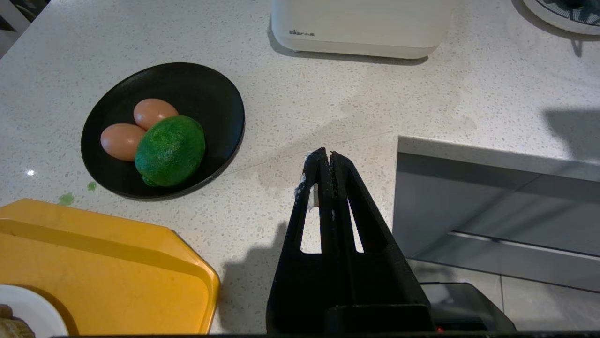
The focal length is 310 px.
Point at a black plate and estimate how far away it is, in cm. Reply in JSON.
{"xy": [206, 94], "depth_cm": 42.1}
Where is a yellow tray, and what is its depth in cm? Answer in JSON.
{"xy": [94, 263], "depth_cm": 33.0}
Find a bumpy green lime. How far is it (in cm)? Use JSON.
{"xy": [169, 150], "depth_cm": 31.8}
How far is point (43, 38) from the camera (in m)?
0.482
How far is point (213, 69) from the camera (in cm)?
42.7
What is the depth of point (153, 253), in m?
0.313
